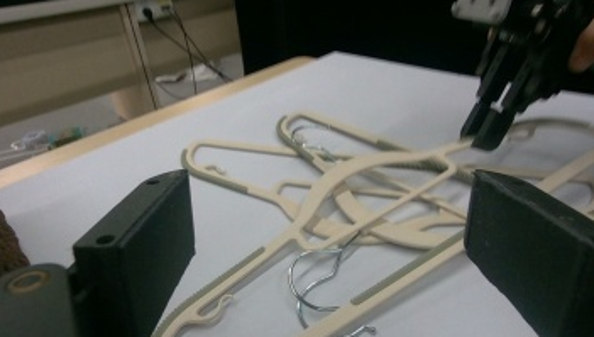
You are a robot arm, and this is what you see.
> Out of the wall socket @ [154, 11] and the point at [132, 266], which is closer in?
the point at [132, 266]
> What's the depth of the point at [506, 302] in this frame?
0.236 m
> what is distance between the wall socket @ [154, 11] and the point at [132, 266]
1.666 m
